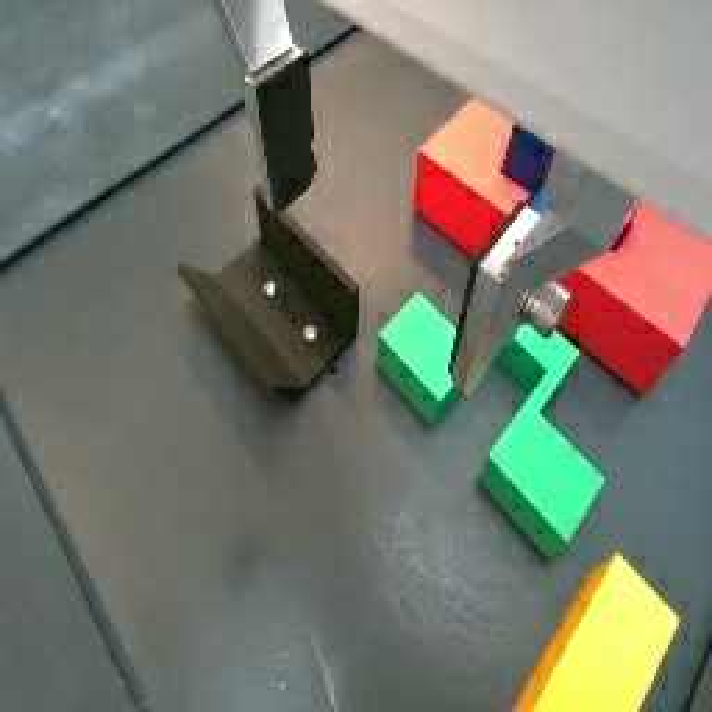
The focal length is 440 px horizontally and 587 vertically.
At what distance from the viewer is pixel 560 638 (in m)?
0.253

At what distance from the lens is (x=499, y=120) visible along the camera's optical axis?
39.7cm

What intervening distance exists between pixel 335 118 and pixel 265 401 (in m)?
0.281

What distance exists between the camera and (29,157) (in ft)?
1.318

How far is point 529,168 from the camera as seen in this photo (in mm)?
346

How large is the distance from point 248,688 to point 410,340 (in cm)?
20.0

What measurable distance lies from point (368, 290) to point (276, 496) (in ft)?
0.513

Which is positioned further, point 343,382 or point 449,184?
point 449,184

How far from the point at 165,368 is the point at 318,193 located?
196 mm

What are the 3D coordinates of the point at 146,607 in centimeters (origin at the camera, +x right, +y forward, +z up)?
(-12.8, 27.3, -12.0)

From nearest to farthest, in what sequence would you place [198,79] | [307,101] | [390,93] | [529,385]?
[307,101]
[529,385]
[198,79]
[390,93]

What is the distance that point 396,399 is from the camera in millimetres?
336

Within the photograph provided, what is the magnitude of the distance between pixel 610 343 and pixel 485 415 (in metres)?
0.105

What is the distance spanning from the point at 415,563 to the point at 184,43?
454 mm

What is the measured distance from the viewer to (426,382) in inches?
12.10

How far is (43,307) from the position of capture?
0.377 meters

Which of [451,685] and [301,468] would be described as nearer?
[451,685]

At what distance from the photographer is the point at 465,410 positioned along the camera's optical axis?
332 mm

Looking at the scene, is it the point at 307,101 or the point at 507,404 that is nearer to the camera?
the point at 307,101

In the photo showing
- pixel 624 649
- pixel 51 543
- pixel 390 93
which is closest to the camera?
pixel 624 649

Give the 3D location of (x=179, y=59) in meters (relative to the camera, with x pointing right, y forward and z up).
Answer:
(-0.181, 0.461, 0.238)

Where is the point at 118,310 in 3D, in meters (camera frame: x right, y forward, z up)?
(-0.200, 0.375, 0.030)

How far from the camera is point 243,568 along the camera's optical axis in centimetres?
28.3
